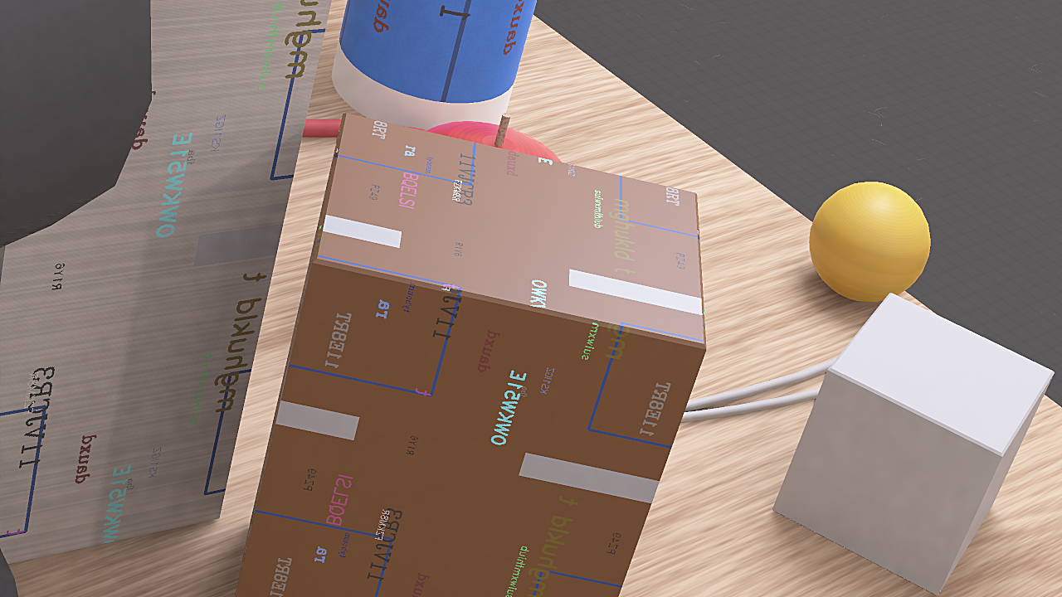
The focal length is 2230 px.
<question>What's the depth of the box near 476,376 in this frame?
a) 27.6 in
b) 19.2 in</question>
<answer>b</answer>
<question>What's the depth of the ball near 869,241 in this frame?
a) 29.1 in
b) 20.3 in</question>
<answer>a</answer>
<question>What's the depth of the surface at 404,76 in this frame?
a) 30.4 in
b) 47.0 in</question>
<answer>a</answer>
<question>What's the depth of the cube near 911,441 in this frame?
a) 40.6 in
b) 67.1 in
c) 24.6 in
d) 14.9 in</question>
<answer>c</answer>
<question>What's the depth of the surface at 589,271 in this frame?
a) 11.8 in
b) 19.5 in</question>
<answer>b</answer>
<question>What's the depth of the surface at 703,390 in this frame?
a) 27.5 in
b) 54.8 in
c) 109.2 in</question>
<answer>a</answer>
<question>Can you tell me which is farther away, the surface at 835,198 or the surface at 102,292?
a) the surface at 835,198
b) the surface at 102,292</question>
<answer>a</answer>
